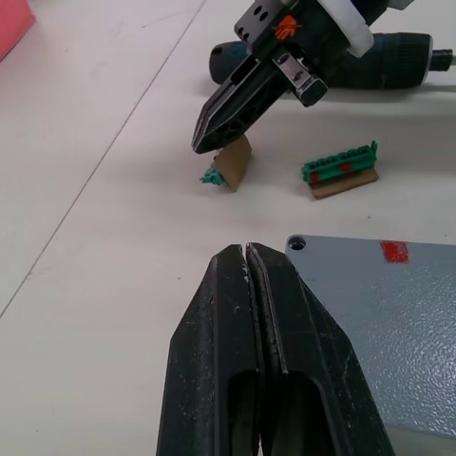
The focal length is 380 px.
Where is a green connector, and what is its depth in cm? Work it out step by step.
Pixel: (320, 170)
Edge pixels: (303, 176), (376, 153)
Span in the image = √((376 - 303)² + (176 - 153)²) = 77 px
True span ≈ 4.8 cm
Distance from the camera = focal length · true span / span in the image = 380 · 4.8 / 77 = 23.7 cm
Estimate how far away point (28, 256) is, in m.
0.28
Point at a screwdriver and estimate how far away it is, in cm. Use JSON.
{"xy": [399, 62], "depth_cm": 26.8}
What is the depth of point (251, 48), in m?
0.21
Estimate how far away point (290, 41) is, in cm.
19.8
